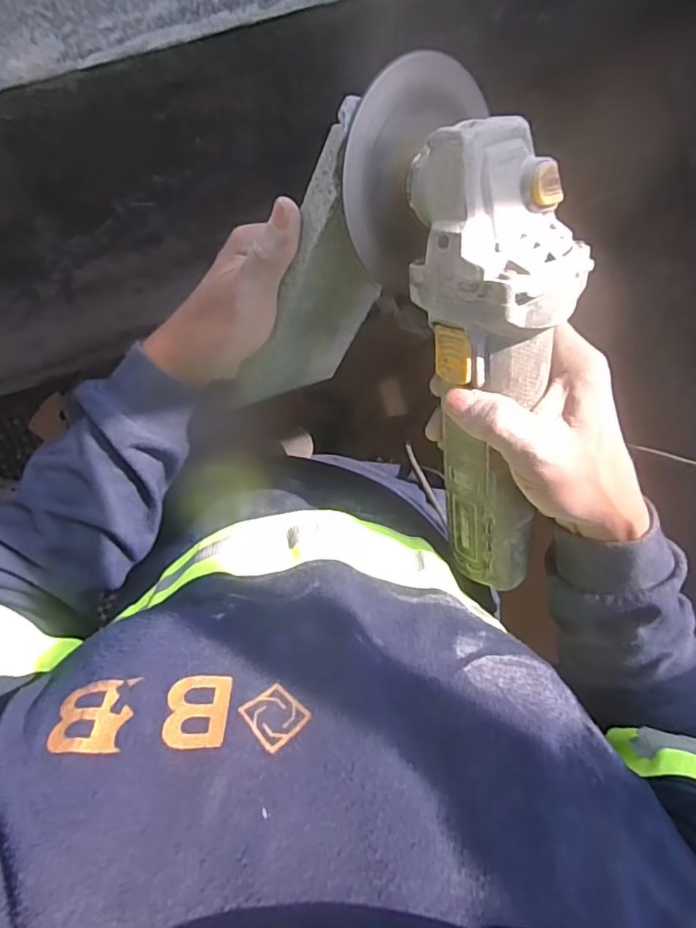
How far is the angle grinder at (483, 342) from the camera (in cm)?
28.5
